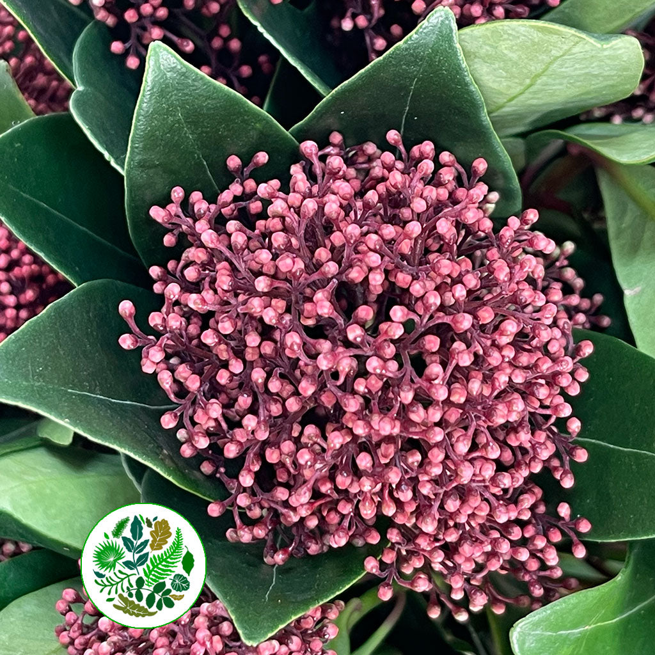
the pointed leaf located at (418, 104) width, estimated: 3.4 cm
the light green leaf located at (547, 71) est. width: 3.2 cm
the pink flower bud cluster located at (375, 366) span across: 7.9 cm
range to the pink flower bud cluster located at (375, 366): 19.5 cm
the green leaf located at (249, 565) z-depth: 21.3 cm
the pointed leaf located at (418, 104) range from camera: 21.4 cm
